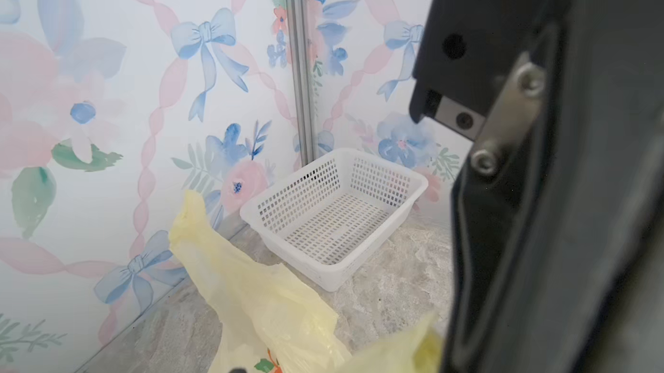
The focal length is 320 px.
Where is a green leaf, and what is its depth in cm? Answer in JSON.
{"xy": [35, 184], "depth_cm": 42.4}
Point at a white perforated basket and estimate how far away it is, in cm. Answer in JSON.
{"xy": [324, 218], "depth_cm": 77.3}
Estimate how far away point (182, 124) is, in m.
0.59
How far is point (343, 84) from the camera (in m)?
0.79
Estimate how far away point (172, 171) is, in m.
0.59
